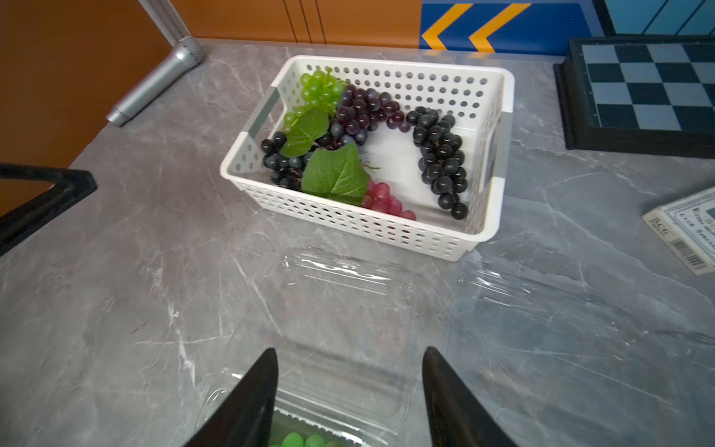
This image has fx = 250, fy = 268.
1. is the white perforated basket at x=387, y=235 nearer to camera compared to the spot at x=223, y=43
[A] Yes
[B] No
[A] Yes
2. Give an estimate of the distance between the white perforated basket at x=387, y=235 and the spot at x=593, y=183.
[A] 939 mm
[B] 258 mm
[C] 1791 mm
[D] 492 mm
[B] 258 mm
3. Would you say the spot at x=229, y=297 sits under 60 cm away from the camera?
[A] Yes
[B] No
[A] Yes
